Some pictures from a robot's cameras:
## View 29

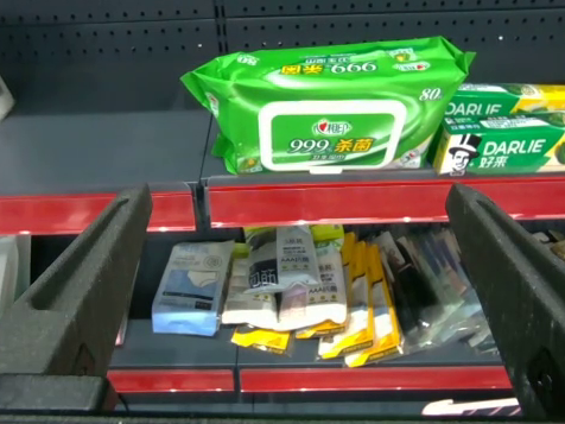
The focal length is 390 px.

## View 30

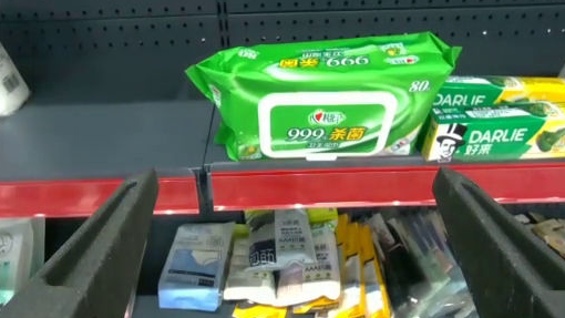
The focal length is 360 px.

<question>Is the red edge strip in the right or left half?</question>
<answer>Left.</answer>
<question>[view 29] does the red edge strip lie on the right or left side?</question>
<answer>Left.</answer>
